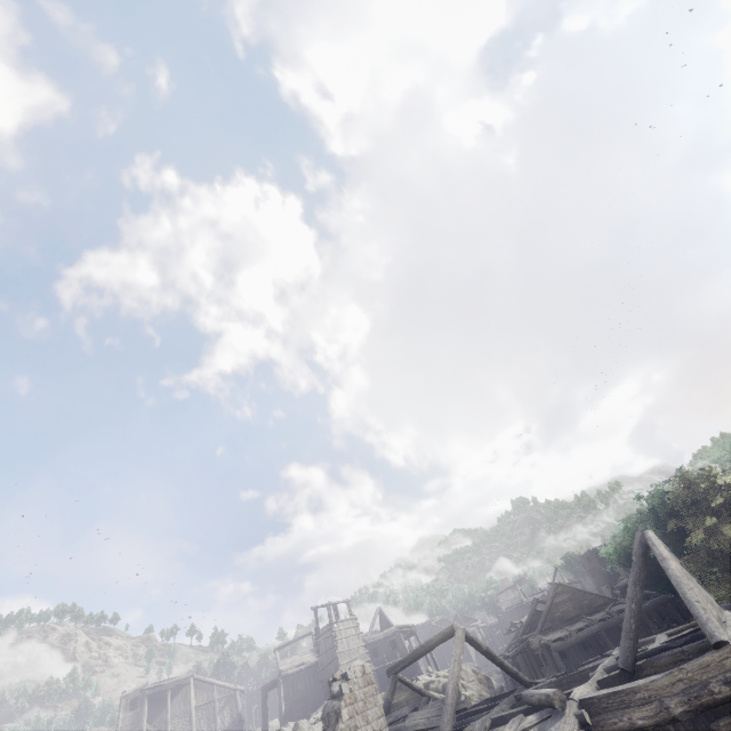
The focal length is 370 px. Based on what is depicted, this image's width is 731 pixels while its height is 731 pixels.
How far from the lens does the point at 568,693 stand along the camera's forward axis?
1255cm

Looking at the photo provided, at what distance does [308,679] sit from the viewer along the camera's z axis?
40594 mm

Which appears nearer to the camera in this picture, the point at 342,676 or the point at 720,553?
the point at 342,676

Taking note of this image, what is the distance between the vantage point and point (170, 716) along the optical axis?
40.6 metres

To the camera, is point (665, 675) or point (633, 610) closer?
point (665, 675)

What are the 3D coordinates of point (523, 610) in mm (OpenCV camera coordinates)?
(31298, 48472, 72312)

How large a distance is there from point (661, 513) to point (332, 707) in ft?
105

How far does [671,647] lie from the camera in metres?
12.5

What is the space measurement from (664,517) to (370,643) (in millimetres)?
34337

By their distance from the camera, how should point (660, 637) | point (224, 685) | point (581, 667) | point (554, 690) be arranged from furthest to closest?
point (224, 685)
point (581, 667)
point (660, 637)
point (554, 690)

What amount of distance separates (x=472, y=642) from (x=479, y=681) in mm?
25535

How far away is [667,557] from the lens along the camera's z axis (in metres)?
12.4

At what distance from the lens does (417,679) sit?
34312 mm

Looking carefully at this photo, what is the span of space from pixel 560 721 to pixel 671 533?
27.3m

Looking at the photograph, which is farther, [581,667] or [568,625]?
[568,625]

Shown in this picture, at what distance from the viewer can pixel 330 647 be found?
3544 centimetres

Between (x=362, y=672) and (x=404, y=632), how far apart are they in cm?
4231

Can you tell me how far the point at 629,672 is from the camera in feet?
38.3

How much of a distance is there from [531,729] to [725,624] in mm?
7366

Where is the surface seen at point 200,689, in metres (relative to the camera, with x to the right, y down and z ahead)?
(-19.42, 38.10, 43.00)

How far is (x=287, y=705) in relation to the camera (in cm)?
3888

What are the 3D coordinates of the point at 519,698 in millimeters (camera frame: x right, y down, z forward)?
(6942, 15045, 16516)

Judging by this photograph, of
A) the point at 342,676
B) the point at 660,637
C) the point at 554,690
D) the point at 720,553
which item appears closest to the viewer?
the point at 554,690
